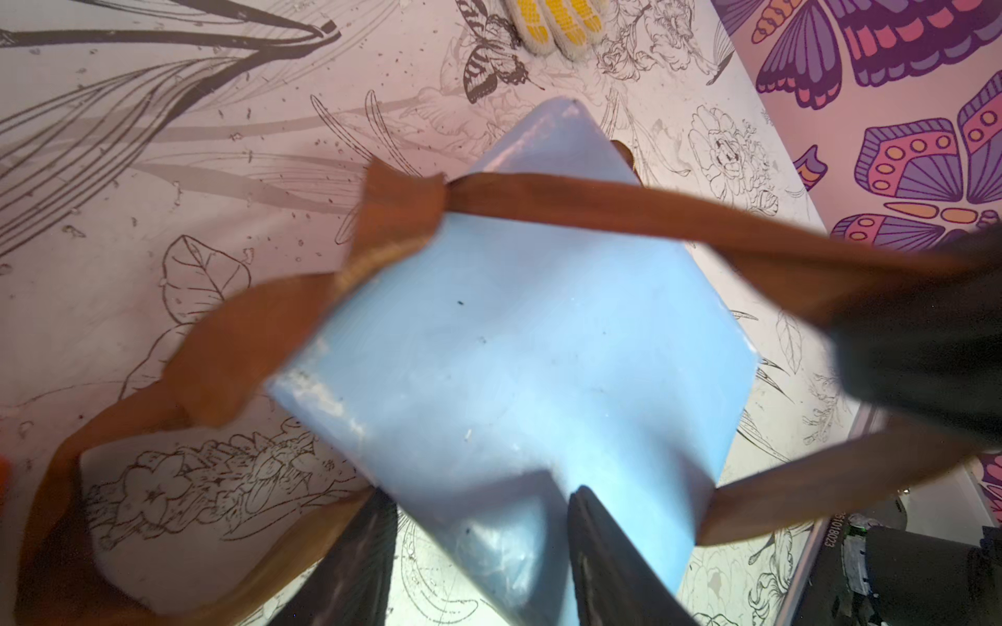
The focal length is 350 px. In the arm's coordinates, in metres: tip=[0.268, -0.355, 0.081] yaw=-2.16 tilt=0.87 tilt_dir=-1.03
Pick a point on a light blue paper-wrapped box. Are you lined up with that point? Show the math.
Light blue paper-wrapped box: pixel (540, 361)
Spot straight below the gripper: (485, 505)
Gap right in the image ≈ 0.011 m
Gap up in the image ≈ 0.035 m
Image right, in the arm's axes = (cos(yaw), sin(yaw)) = (cos(-2.16), sin(-2.16)) = (-0.556, -0.831)
Image up, in the arm's axes = (-sin(yaw), cos(yaw)) = (0.831, -0.556)
Move = gap right × image right + gap up × image up = 0.011 × (-0.556, -0.831) + 0.035 × (0.831, -0.556) = (0.023, -0.029) m
New position = tip + move = (0.268, -0.355) + (0.023, -0.029) = (0.291, -0.384) m
Distance to move = √(0.023² + (-0.029)²) = 0.037 m
Lined up (within 0.02 m)? 0.037 ≥ 0.02, so no
